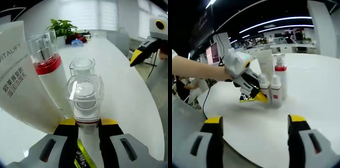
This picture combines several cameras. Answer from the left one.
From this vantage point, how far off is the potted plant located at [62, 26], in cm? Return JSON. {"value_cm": 60.5}
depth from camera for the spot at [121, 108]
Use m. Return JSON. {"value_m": 0.159}
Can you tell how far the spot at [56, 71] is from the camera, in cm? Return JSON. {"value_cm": 8.4}
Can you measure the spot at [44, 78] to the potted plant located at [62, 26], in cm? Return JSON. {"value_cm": 84.4}
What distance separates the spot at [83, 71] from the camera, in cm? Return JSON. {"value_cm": 7.9}
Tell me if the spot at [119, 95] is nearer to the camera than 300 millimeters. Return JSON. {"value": true}
